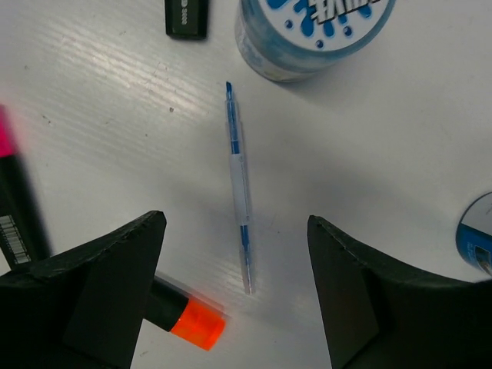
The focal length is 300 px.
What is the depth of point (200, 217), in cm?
20.7
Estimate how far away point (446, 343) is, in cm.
5.1
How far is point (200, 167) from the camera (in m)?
0.201
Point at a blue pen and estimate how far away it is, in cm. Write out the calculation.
Position in the image: (238, 163)
Opposite edges: (229, 82), (251, 294)
Apparent size = sqrt((251 - 229)^2 + (294 - 82)^2) = 213 px
Real size: about 14.9 cm
Distance = focal length * real size / apparent size = 300 * 14.9 / 213 = 21.0 cm
